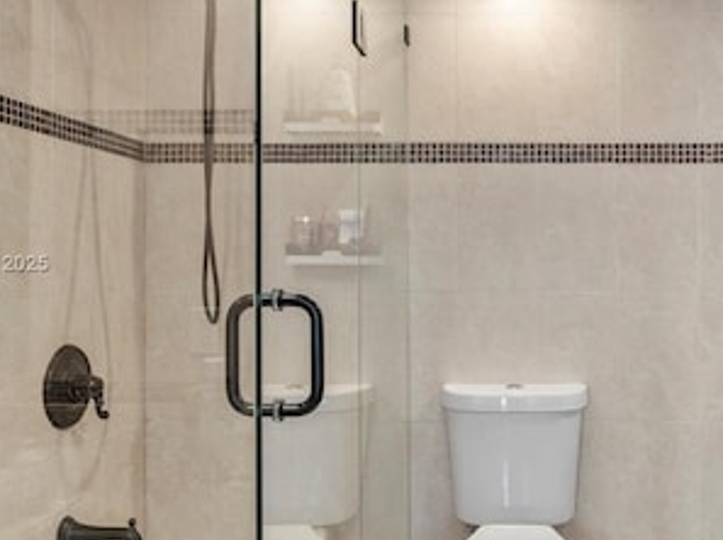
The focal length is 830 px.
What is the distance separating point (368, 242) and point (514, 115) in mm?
772

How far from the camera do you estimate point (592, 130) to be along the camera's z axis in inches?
96.7

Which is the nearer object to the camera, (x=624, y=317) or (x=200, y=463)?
(x=200, y=463)

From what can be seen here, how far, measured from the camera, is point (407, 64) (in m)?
2.57

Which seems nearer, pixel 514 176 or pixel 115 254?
pixel 115 254

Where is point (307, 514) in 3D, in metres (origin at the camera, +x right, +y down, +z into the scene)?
(-0.08, 0.42, 1.47)

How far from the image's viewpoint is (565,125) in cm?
247

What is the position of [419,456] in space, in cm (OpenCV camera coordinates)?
(19, 58, 259)

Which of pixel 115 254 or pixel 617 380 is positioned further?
pixel 617 380

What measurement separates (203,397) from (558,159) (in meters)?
1.54

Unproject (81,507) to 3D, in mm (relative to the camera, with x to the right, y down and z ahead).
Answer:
(-431, 377, 1429)

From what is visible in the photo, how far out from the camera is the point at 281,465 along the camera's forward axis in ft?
4.32

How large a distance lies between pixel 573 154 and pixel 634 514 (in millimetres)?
1126

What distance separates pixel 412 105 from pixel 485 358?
81 centimetres

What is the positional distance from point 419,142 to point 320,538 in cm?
137

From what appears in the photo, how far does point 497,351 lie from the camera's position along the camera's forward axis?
2.52 metres

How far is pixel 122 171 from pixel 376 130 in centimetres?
88

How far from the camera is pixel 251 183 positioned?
4.02ft

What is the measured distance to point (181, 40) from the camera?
131 centimetres

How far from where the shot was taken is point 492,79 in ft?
8.25

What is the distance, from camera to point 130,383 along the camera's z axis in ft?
4.50
